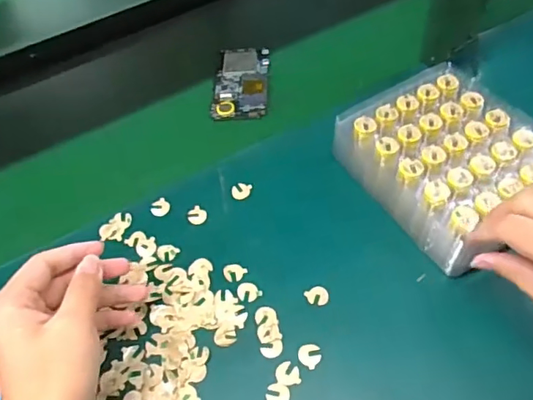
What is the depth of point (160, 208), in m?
0.503
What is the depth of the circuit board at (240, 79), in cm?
61.7
